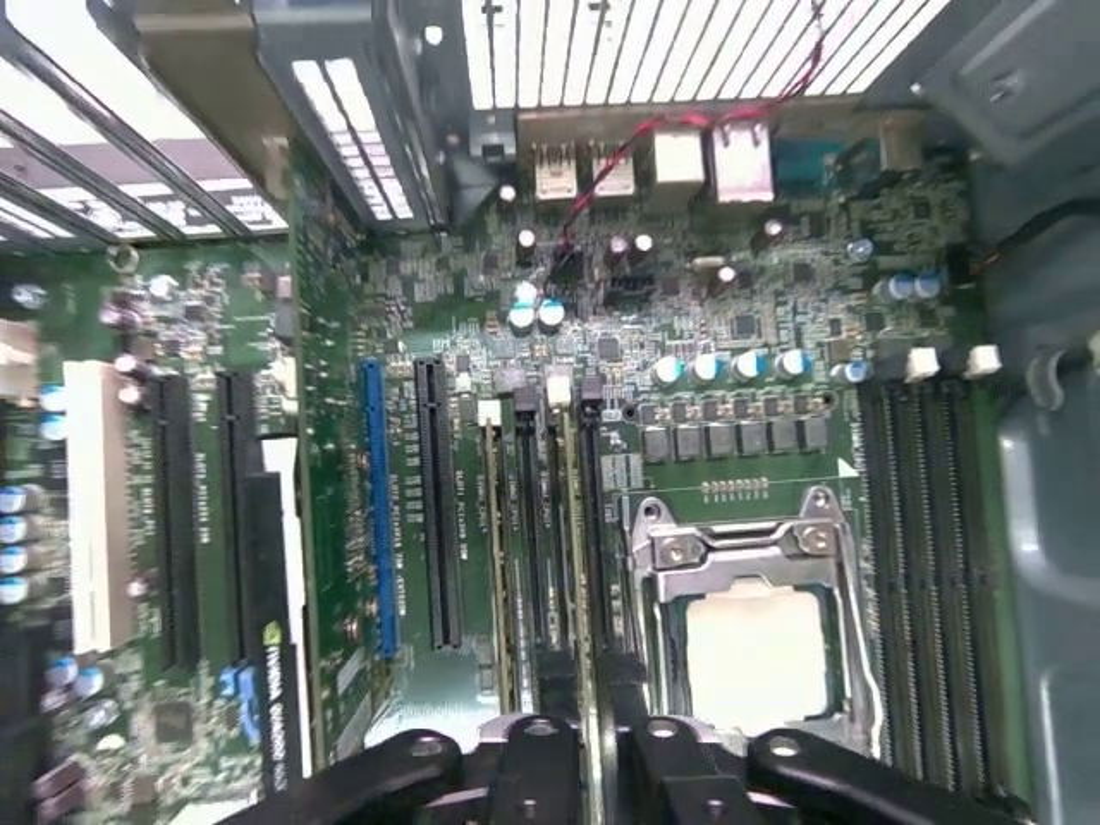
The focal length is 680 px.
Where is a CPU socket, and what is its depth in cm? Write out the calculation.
Location: (758, 628)
Edges: (641, 633), (865, 619)
Size in pixels = sqrt((865 - 641)^2 + (633 - 619)^2) = 224 px
Physical size: about 7.4 cm
Distance = focal length * physical size / size in pixels = 680 * 7.4 / 224 = 22.5 cm
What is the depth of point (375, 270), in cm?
22.1
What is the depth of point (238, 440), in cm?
21.2
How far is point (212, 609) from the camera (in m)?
0.212
